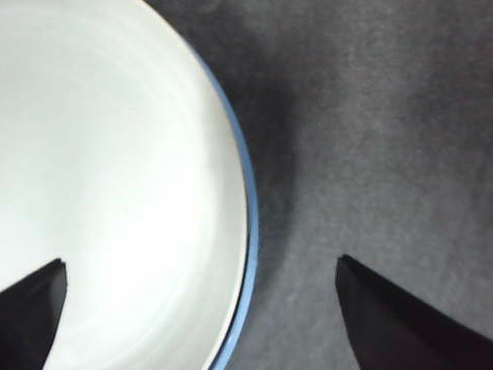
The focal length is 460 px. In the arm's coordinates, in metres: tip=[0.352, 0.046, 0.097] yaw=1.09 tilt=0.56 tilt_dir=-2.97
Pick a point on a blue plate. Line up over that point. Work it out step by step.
Blue plate: pixel (248, 170)
Going straight down, the gripper lands at: (249, 251)
Error right in the picture ≈ 0.000 m
Error up in the picture ≈ 0.029 m
Picture right, in the arm's axes = (cos(yaw), sin(yaw)) = (cos(1.09), sin(1.09)) = (0.462, 0.887)
Picture up, in the arm's axes = (-sin(yaw), cos(yaw)) = (-0.887, 0.462)
Move = error right × picture right + error up × picture up = 0.000 × (0.462, 0.887) + 0.029 × (-0.887, 0.462) = (-0.026, 0.013) m
Target = tip + move = (0.352, 0.046) + (-0.026, 0.013) = (0.326, 0.059) m
Distance to move = √((-0.026)² + 0.013²) = 0.029 m
Already lined up (within 0.02 m)? 0.029 ≥ 0.02, so no
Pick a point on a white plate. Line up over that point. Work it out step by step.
White plate: pixel (39, 172)
Going straight down, the gripper lands at: (249, 251)
Error right in the picture ≈ -0.104 m
Error up in the picture ≈ 0.029 m
Picture right, in the arm's axes = (cos(yaw), sin(yaw)) = (cos(1.09), sin(1.09)) = (0.462, 0.887)
Picture up, in the arm's axes = (-sin(yaw), cos(yaw)) = (-0.887, 0.462)
Move = error right × picture right + error up × picture up = -0.104 × (0.462, 0.887) + 0.029 × (-0.887, 0.462) = (-0.074, -0.079) m
Target = tip + move = (0.352, 0.046) + (-0.074, -0.079) = (0.278, -0.033) m
Distance to move = √((-0.074)² + (-0.079)²) = 0.108 m
Already lined up (within 0.02 m)? 0.108 ≥ 0.02, so no
